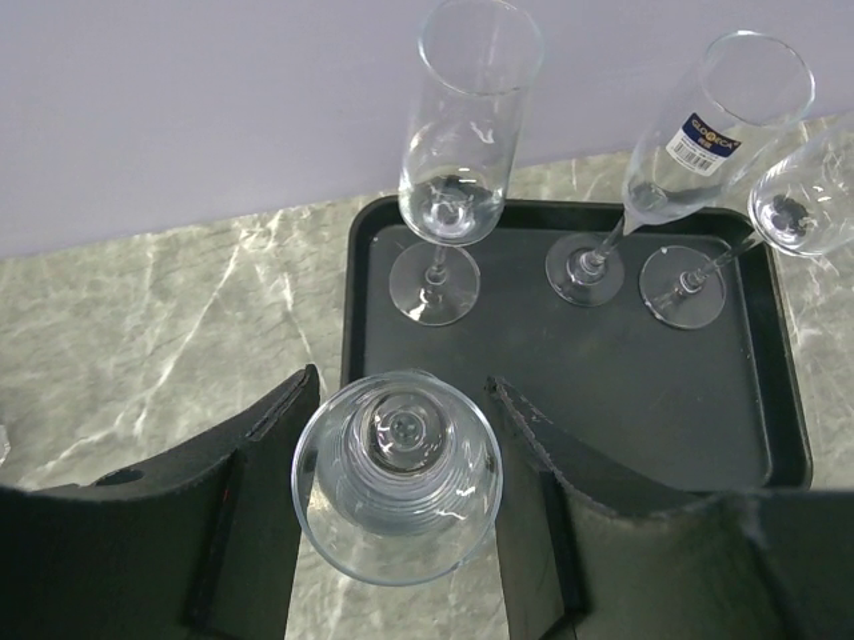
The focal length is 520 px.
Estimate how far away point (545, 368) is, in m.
0.408
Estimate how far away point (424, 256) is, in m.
0.426
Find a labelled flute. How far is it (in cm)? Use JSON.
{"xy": [694, 134], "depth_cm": 23.4}
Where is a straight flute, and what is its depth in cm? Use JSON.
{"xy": [454, 146], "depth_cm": 23.0}
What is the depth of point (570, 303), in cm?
42.3
